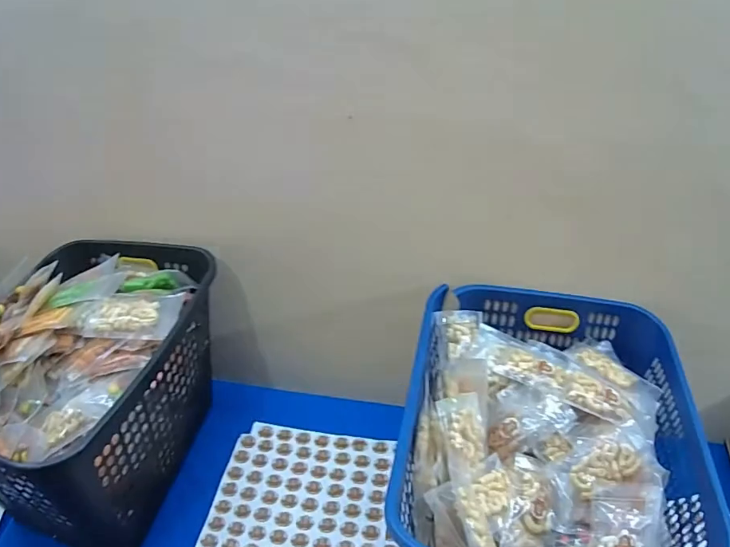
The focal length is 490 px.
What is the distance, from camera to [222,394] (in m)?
1.10

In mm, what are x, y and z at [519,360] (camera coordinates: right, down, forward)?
(255, 140, 768)

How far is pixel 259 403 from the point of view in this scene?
1071 mm

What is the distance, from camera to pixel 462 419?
2.116ft

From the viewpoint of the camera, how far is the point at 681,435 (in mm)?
612

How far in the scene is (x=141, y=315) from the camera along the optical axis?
774 mm

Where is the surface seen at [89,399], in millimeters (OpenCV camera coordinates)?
(-429, 176, 650)

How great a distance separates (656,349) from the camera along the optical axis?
0.77 metres

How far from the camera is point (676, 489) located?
0.56m

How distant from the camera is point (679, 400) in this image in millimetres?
648

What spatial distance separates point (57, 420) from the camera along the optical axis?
2.060 ft
